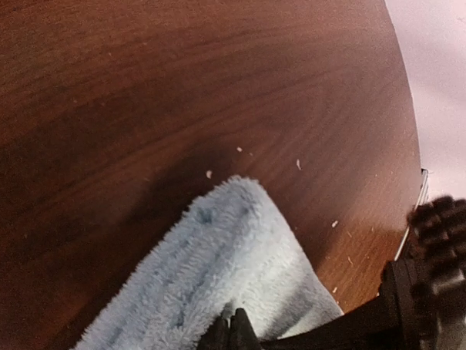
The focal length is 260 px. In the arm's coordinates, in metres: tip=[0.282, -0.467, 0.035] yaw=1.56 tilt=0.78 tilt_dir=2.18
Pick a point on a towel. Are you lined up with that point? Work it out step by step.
Towel: pixel (232, 254)
Going straight down, the gripper lands at: (196, 298)
Gap right in the picture ≈ 0.001 m
Gap up in the picture ≈ 0.028 m
Picture right, in the arm's axes = (cos(yaw), sin(yaw)) = (cos(1.56), sin(1.56)) = (0.011, 1.000)
Picture up, in the arm's axes = (-sin(yaw), cos(yaw)) = (-1.000, 0.011)
Move = gap right × picture right + gap up × picture up = 0.001 × (0.011, 1.000) + 0.028 × (-1.000, 0.011) = (-0.028, 0.001) m
Goal = tip + move = (0.282, -0.467) + (-0.028, 0.001) = (0.254, -0.466) m
Distance to move = √((-0.028)² + 0.001²) = 0.028 m
Lined up (within 0.02 m)? 0.028 ≥ 0.02, so no
